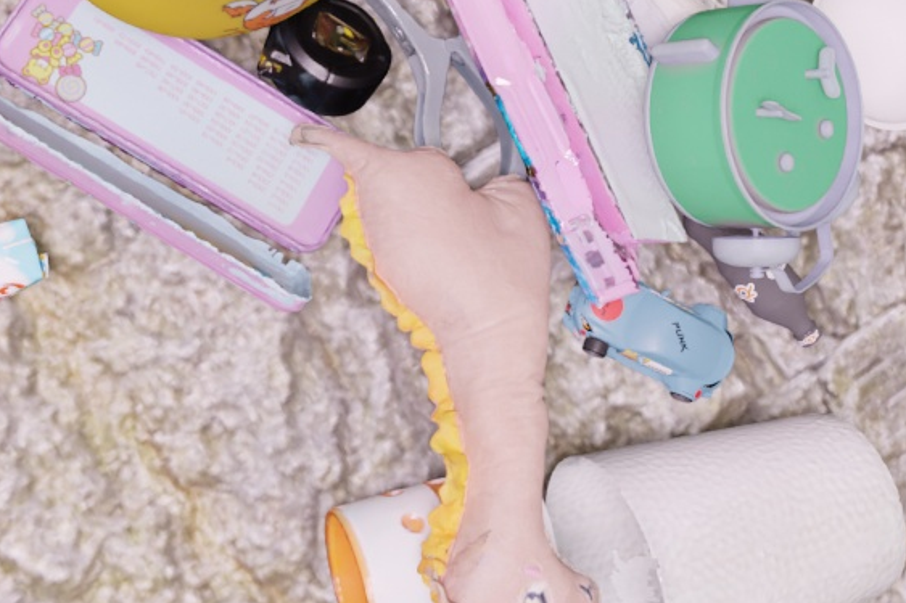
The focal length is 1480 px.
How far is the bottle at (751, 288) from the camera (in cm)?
89.2
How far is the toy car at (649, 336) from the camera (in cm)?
87.1
